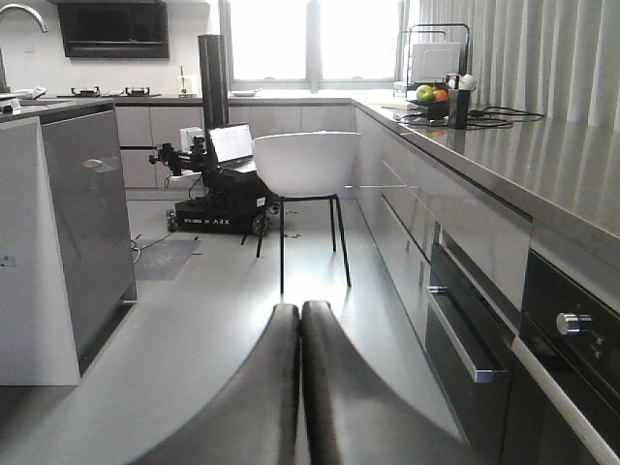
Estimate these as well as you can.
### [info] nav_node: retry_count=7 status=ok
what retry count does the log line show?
the log line shows a retry count of 7.

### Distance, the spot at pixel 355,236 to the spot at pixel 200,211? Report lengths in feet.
3 feet.

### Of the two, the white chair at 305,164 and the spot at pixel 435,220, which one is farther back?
The white chair at 305,164.

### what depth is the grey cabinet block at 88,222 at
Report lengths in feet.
6 feet.

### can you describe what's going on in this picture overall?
it's a kitchen-like room with grey cabinets, long counters and a shiny grey floor. a white chair with thin dark legs stands in the middle, with a dark wheeled robot-looking machine behind it. there's some fruit on the right counter and bright windows at the back.

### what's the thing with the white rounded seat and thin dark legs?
it's a chair.

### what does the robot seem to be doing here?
maybe moving through a kitchen

